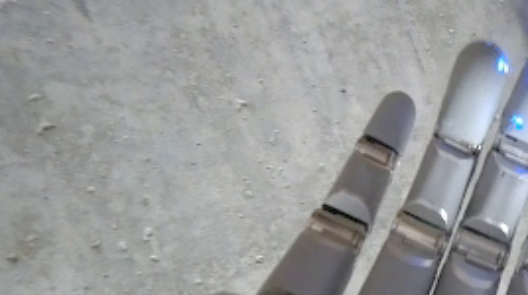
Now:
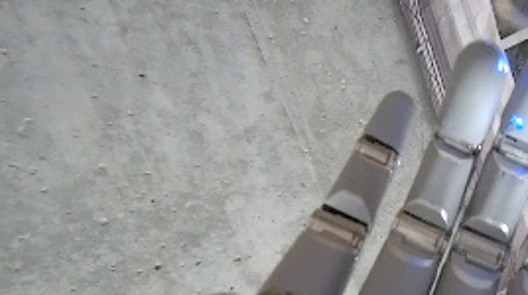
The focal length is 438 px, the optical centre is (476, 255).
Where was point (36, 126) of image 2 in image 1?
[281, 136]
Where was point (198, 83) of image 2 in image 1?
[379, 93]
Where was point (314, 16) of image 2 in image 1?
[457, 27]
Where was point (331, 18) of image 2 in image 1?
[470, 27]
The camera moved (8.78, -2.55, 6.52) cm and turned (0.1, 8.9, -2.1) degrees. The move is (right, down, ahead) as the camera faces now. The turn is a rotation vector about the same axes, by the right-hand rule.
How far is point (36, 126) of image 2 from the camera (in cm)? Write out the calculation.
In image 1: (281, 136)
Lens distortion: small, but non-square pixels can throw off triangulation
Depth ≈ 35.2 cm
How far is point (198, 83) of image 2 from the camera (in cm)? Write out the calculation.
In image 1: (379, 93)
Lens distortion: small, but non-square pixels can throw off triangulation
Depth ≈ 44.0 cm
